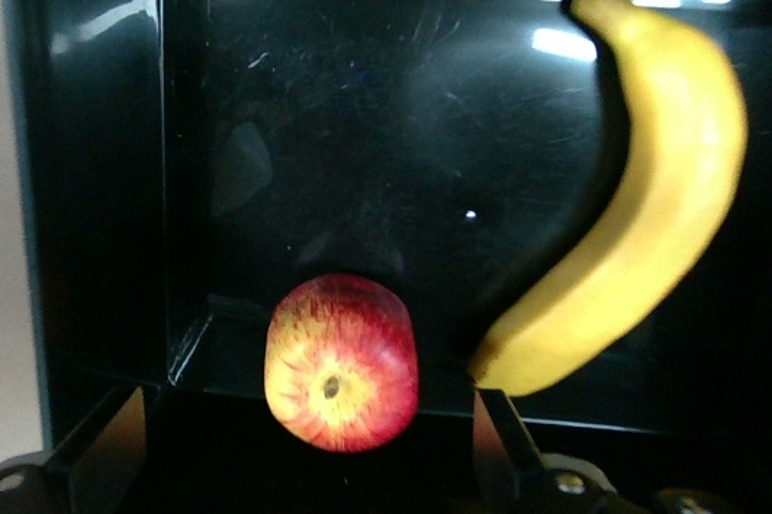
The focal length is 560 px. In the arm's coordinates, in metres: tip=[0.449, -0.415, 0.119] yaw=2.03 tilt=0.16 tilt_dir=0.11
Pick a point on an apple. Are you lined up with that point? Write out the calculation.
Apple: at (341, 352)
Going straight down, the gripper lands at: (326, 324)
Offset right in the image ≈ 0.006 m
Offset up in the image ≈ -0.010 m
Image right, in the arm's axes = (cos(yaw), sin(yaw)) = (cos(2.03), sin(2.03)) = (-0.443, 0.896)
Image up, in the arm's axes = (-sin(yaw), cos(yaw)) = (-0.896, -0.443)
Move = offset right × image right + offset up × image up = 0.006 × (-0.443, 0.896) + (-0.010) × (-0.896, -0.443) = (0.006, 0.010) m
Target = tip + move = (0.449, -0.415) + (0.006, 0.010) = (0.455, -0.405) m
Length of the move = √(0.006² + 0.010²) = 0.012 m
Lined up (within 0.02 m)? 0.012 < 0.02, so yes
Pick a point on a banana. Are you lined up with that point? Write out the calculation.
Banana: at (669, 204)
Going straight down, the gripper lands at: (326, 324)
Offset right in the image ≈ 0.138 m
Offset up in the image ≈ 0.046 m
Image right, in the arm's axes = (cos(yaw), sin(yaw)) = (cos(2.03), sin(2.03)) = (-0.443, 0.896)
Image up, in the arm's axes = (-sin(yaw), cos(yaw)) = (-0.896, -0.443)
Move = offset right × image right + offset up × image up = 0.138 × (-0.443, 0.896) + 0.046 × (-0.896, -0.443) = (-0.102, 0.103) m
Target = tip + move = (0.449, -0.415) + (-0.102, 0.103) = (0.347, -0.312) m
Length of the move = √((-0.102)² + 0.103²) = 0.145 m
Lined up (within 0.02 m)? 0.145 ≥ 0.02, so no
